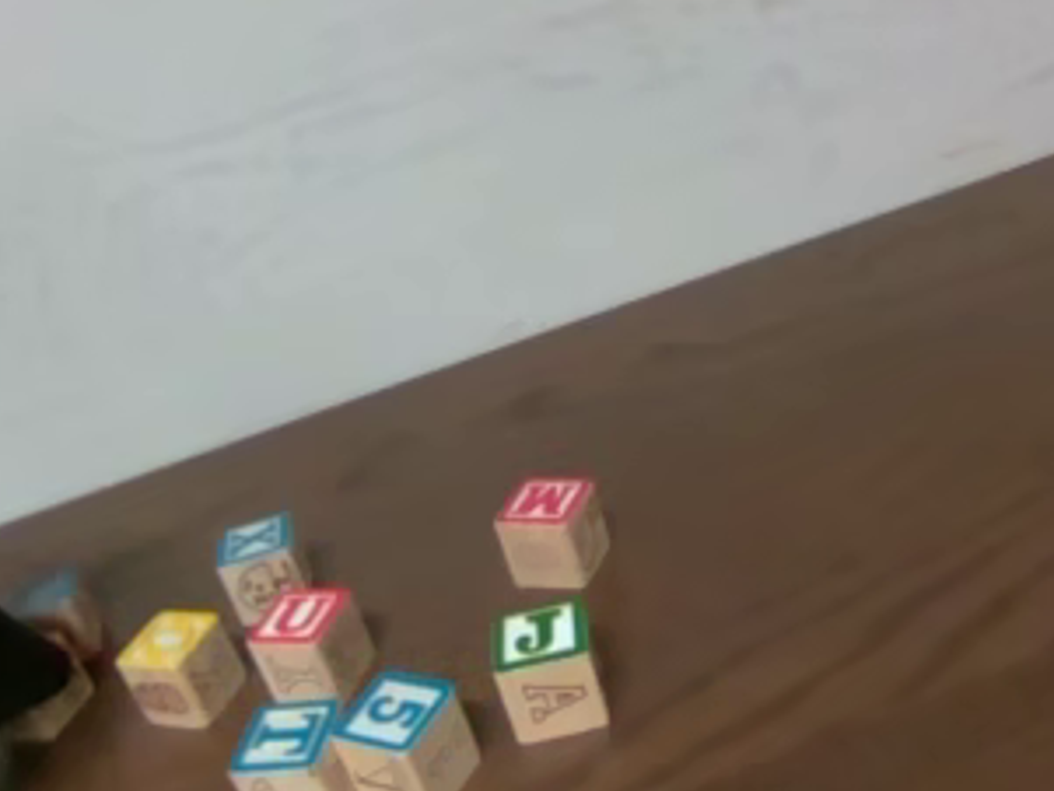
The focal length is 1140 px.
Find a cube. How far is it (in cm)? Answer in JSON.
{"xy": [548, 666], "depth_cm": 34.3}
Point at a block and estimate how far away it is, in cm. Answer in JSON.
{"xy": [407, 747], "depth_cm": 32.6}
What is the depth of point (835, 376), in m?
0.498
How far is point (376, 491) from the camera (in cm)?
53.0
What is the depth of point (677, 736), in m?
0.342
